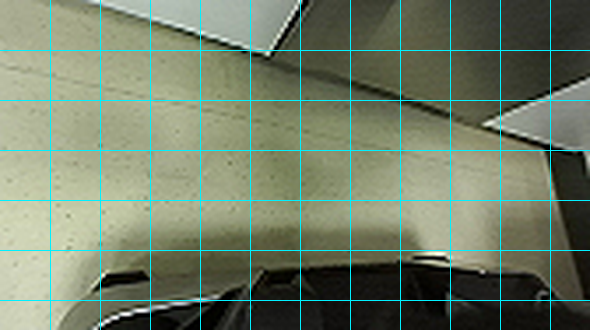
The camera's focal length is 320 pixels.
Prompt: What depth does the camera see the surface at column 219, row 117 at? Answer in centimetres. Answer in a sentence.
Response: Looking through the camera, the surface at column 219, row 117 is about 65.7 centimetres away.

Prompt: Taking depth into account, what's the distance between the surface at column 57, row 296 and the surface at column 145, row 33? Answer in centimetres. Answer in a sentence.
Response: From the surface at column 57, row 296 to the surface at column 145, row 33 it is 49.0 centimetres.

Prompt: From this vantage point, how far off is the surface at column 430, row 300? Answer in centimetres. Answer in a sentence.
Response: The estimated depth of the surface at column 430, row 300 from the camera is 44.1 centimetres.

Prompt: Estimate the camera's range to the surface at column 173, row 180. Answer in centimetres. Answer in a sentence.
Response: The range from the camera to the surface at column 173, row 180 is 58.3 centimetres.

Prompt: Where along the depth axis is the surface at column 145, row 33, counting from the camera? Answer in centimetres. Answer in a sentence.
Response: The distance from the camera to the surface at column 145, row 33 comes out to 63.9 centimetres.

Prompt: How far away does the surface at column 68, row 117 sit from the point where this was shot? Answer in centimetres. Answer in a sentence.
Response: Measured from the camera, the surface at column 68, row 117 is 54.1 centimetres away.

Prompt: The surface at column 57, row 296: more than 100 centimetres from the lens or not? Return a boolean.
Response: False

